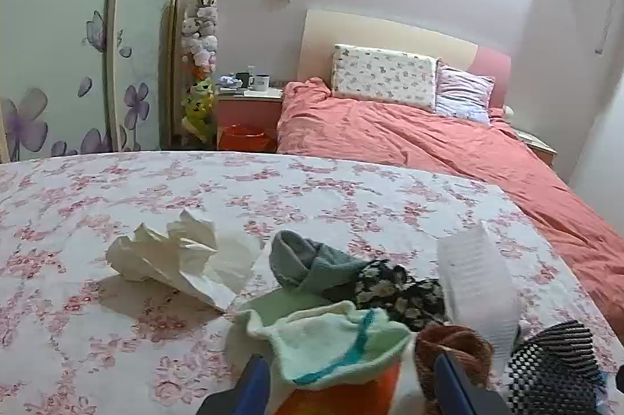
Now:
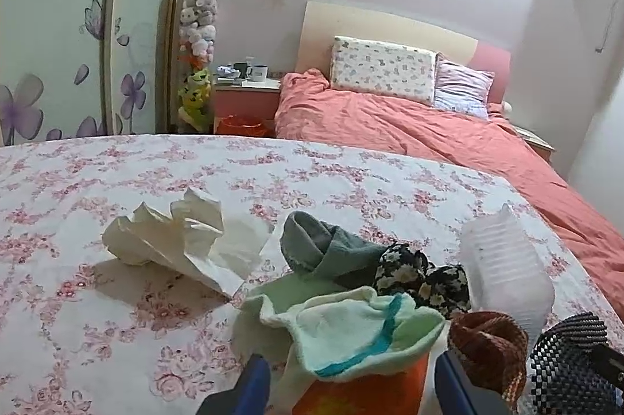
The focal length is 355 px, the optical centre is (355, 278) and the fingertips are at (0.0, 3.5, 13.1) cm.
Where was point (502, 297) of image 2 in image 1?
[472, 310]
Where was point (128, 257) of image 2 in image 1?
[130, 274]
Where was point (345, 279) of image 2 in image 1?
[331, 292]
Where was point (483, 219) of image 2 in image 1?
[464, 232]
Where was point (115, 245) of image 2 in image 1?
[117, 262]
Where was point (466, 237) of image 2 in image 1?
[442, 252]
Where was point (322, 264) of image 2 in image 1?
[307, 280]
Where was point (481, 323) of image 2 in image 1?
[444, 337]
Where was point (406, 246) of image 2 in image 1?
[384, 262]
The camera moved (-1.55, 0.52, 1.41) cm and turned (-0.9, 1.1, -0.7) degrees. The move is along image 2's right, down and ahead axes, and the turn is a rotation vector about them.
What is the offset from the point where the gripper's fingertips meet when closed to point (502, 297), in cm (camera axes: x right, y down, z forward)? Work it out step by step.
Same point in image 1: (472, 310)
Lens distortion: too large to triangulate
Estimated depth ~ 16.4 cm
Right of the camera ~ 7.2 cm
Down from the camera ~ 0.9 cm
From the fingertips = (right, down, depth) - fingertips = (7.2, 0.9, 16.4) - (0.0, 3.5, 13.1) = (7.2, -2.6, 3.3) cm
Would the fingertips close on that exact spot? no
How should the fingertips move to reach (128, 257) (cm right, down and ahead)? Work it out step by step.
Same point in image 1: (130, 274)
Lens distortion: too large to triangulate
Estimated depth ~ 20.9 cm
Right of the camera ~ -15.7 cm
Down from the camera ~ -1.4 cm
From the fingertips = (right, down, depth) - fingertips = (-15.7, -1.4, 20.9) - (0.0, 3.5, 13.1) = (-15.7, -4.9, 7.8) cm
Would the fingertips close on that exact spot? no
